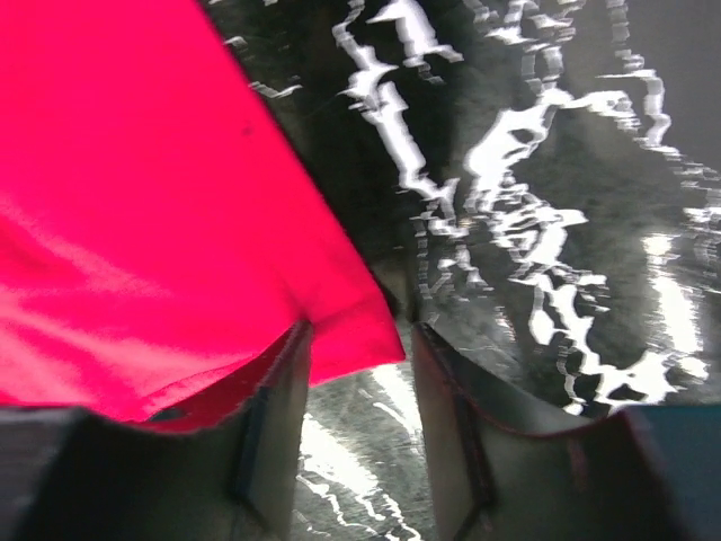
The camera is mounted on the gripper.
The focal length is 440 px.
(1) Would the gripper still be short of the red cloth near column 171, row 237 after advancing 2 cm in the direction it points? True or false?
Solution: false
(2) left/right distance from the fingertips to the red cloth
No need to be exact.
Solution: 5 cm left
